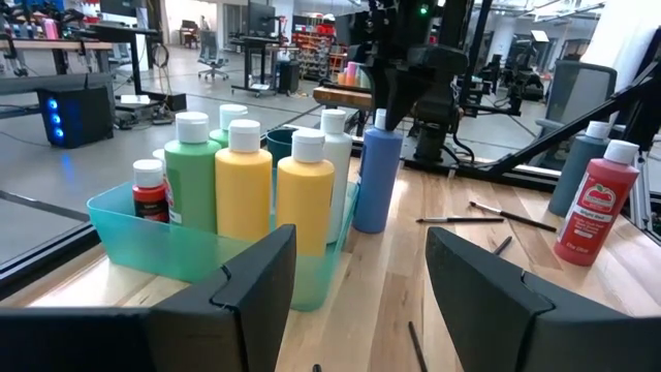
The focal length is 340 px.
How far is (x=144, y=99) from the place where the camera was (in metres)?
3.482

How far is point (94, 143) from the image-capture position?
2.979m

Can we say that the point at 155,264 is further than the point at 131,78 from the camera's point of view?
No

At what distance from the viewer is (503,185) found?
28.61 inches

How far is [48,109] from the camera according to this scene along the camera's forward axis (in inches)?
106.69

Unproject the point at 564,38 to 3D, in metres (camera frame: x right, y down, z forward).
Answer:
(2.304, -1.497, 3.293)

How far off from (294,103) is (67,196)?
2.512 meters

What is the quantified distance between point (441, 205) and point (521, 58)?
2.761m

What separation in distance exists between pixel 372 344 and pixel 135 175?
0.298 metres

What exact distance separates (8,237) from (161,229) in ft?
6.693

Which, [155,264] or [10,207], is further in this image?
[10,207]

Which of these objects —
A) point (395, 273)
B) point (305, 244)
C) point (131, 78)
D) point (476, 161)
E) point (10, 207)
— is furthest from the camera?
point (131, 78)

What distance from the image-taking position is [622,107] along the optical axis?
0.764 metres

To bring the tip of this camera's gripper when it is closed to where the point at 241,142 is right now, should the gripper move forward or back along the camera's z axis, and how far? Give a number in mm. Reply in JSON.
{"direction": "forward", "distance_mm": 178}

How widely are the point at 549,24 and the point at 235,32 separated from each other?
366.4cm

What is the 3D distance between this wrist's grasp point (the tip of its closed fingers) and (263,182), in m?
0.204

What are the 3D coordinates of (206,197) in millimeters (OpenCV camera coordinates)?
(-120, 8, 315)

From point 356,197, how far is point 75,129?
3307 millimetres

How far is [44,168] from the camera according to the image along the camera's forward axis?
7.920 feet

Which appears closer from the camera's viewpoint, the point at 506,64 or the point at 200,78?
the point at 506,64

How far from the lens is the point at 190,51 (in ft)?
15.624

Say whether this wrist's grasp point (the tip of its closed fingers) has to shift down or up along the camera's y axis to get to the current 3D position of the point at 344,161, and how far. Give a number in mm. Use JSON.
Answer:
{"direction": "up", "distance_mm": 51}

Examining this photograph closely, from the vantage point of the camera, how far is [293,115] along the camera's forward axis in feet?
11.795

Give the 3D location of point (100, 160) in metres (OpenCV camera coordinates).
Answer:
(-1.855, -0.226, 2.641)

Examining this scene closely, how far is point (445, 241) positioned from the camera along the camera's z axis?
0.093 meters

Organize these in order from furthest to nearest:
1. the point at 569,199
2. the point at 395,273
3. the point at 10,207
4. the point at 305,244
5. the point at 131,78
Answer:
1. the point at 131,78
2. the point at 10,207
3. the point at 569,199
4. the point at 395,273
5. the point at 305,244

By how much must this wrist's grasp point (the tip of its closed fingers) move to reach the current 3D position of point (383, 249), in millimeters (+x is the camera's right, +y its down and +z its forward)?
(57, 62, 338)
